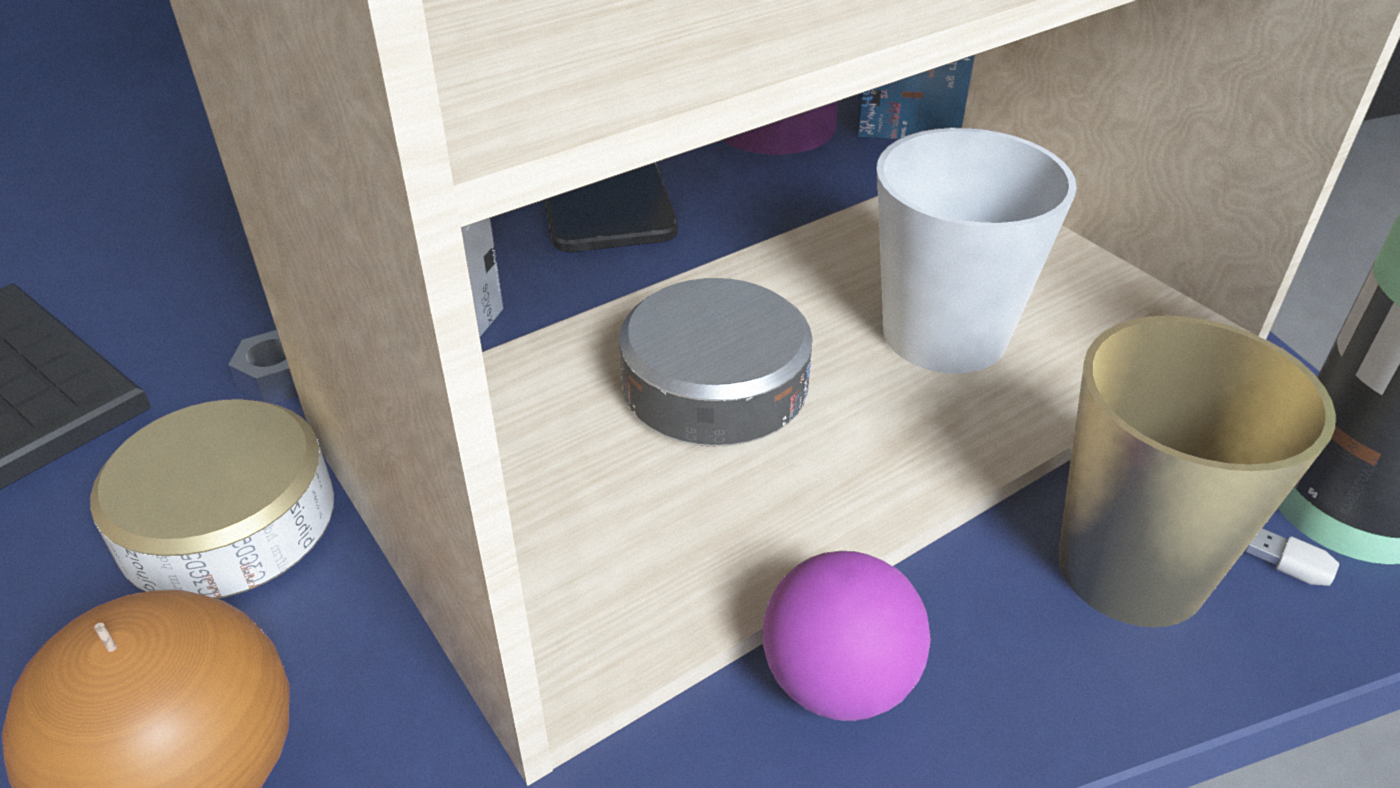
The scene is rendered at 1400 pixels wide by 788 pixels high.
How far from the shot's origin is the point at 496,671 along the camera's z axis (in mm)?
324

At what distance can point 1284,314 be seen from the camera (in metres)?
1.765

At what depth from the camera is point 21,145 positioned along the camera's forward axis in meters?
0.687

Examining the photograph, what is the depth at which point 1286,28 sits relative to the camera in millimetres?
456

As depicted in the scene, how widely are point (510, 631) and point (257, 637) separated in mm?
92

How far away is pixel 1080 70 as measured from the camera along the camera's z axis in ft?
1.806

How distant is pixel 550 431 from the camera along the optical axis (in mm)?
472

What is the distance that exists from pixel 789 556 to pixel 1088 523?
0.111 meters

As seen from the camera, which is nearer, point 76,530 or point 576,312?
point 76,530

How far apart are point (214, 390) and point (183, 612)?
20.7 centimetres

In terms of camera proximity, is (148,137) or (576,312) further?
(148,137)

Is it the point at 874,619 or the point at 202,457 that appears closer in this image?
the point at 874,619

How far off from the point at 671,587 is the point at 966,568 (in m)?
0.118

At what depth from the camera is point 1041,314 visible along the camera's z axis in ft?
1.762

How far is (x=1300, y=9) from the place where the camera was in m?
0.449

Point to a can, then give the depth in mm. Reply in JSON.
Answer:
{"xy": [214, 498], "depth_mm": 407}

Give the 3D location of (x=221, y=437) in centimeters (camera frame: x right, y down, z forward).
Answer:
(-19.2, 1.7, 43.2)

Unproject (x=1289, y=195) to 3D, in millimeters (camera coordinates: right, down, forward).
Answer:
(265, -89, 483)
